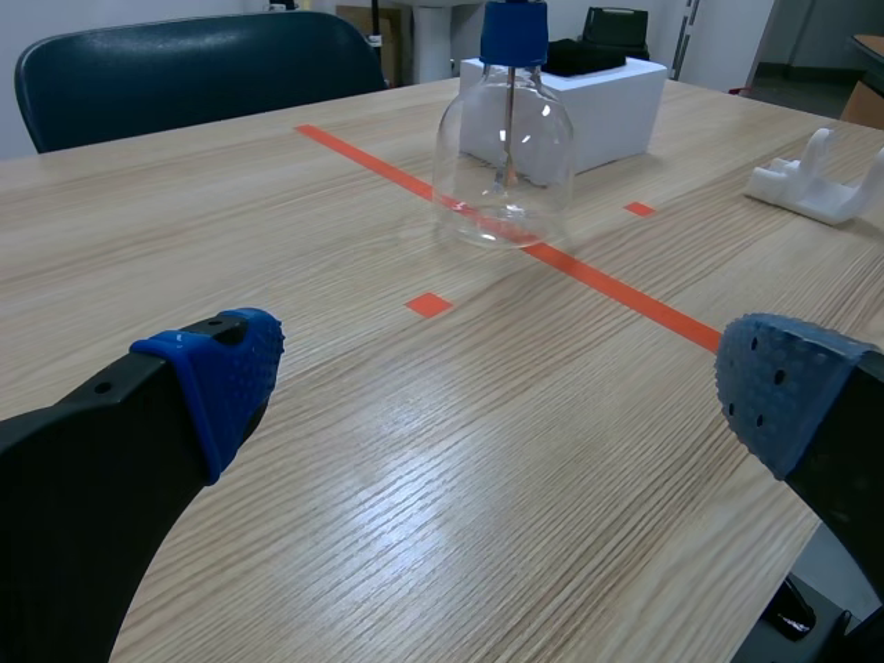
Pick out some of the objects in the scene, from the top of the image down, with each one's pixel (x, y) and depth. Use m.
1. dark green chair: [620, 31], 2.293 m
2. black cloth: [567, 58], 0.453 m
3. dark green chair: [113, 83], 0.557 m
4. white box: [612, 112], 0.469 m
5. clear bottle: [503, 176], 0.338 m
6. white plastic holder: [800, 187], 0.427 m

